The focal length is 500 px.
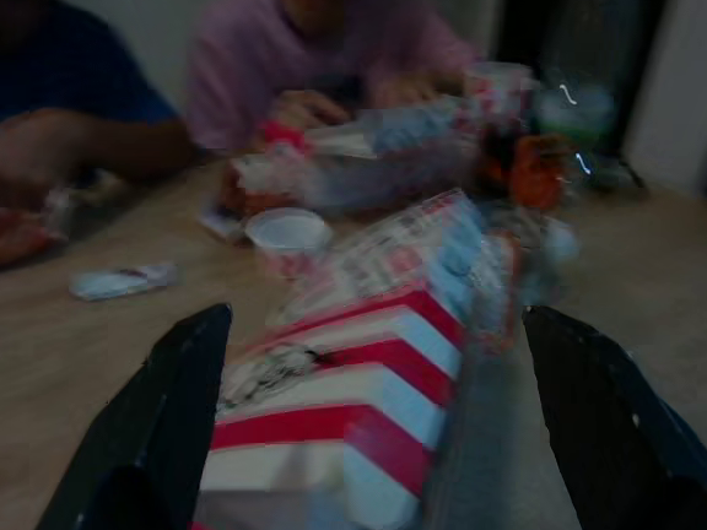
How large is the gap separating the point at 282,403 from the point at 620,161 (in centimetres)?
66.0

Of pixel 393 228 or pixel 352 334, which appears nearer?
pixel 352 334

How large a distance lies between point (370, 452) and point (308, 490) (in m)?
0.02

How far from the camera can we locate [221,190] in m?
0.53

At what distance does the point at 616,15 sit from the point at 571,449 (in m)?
0.57

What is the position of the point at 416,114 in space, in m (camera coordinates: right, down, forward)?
(0.057, -0.134, 0.445)

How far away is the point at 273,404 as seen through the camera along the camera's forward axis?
0.18 meters

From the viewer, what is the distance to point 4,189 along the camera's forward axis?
456mm

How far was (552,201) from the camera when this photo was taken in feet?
1.79

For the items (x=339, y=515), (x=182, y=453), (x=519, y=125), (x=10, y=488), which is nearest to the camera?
(x=182, y=453)

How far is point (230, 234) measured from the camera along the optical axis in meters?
0.50

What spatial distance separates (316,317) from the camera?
237mm

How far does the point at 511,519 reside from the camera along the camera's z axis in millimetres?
258

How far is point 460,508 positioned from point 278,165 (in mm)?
407

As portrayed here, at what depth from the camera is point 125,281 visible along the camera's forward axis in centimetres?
43.7

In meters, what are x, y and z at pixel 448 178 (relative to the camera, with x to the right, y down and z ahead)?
(0.119, -0.108, 0.622)

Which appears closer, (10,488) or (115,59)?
(10,488)

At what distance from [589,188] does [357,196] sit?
0.991 feet

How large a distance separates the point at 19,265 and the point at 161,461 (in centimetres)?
49.3

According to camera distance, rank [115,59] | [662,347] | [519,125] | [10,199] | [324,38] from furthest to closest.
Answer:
[324,38]
[115,59]
[519,125]
[10,199]
[662,347]

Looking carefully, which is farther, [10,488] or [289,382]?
[10,488]

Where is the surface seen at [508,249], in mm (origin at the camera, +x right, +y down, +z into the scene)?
(120, -12, 386)

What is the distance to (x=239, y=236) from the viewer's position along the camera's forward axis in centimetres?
50.3
